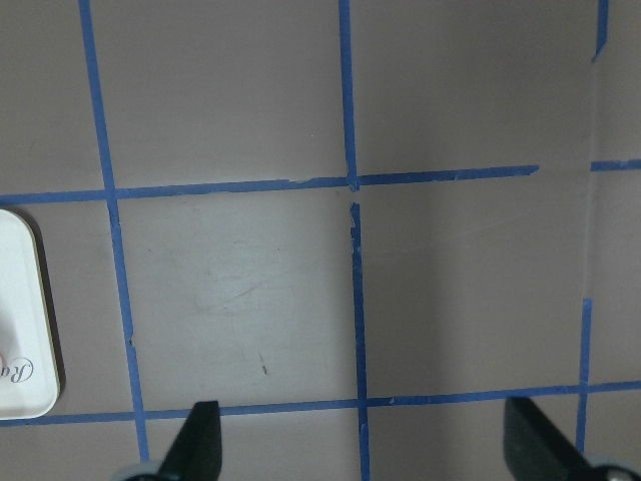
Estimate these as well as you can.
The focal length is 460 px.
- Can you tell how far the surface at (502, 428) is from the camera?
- 51.1 centimetres
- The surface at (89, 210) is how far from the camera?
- 46.3 centimetres
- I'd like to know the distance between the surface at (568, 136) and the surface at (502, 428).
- 31.7 centimetres
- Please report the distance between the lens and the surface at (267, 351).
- 49.2 centimetres
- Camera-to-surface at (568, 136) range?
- 45.6 centimetres
